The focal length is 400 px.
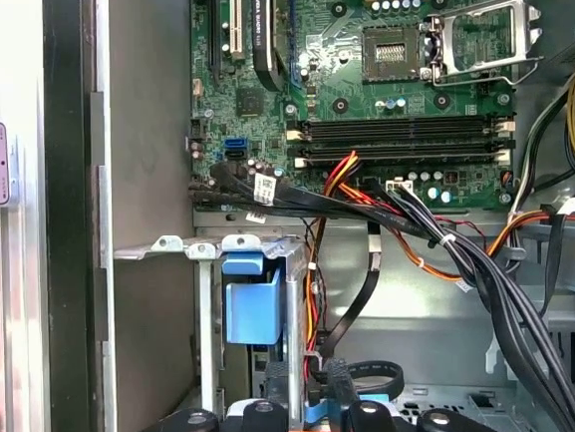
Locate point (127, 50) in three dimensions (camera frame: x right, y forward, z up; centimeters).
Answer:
(-9.0, 21.8, 9.2)

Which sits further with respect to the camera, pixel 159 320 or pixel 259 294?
pixel 159 320

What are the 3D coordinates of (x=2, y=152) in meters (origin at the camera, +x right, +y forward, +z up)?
(-0.257, 0.350, 0.058)

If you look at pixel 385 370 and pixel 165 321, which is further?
pixel 165 321

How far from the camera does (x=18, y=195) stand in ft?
1.180

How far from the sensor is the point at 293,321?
0.180 metres

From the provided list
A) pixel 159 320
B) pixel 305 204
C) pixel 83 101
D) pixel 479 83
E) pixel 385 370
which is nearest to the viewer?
pixel 83 101

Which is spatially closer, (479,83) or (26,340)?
(479,83)

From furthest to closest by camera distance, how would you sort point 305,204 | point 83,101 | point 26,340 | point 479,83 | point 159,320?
point 26,340 > point 479,83 > point 159,320 > point 305,204 > point 83,101

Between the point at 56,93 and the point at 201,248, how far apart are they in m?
0.090

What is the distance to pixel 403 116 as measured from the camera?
0.975 feet

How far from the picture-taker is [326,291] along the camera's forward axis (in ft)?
1.054

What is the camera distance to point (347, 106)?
302mm

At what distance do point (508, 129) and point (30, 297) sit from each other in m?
0.423

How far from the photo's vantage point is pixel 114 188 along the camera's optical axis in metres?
0.203

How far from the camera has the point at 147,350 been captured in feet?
0.797

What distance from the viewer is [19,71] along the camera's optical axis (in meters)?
0.358

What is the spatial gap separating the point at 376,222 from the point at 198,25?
0.214 metres

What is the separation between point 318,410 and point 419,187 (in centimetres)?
17.5

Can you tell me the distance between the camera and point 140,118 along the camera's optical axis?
0.236 m

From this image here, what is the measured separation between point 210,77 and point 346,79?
0.108 m

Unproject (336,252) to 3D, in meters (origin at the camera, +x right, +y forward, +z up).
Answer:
(0.039, 0.321, -0.030)

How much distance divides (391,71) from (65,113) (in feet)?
0.744
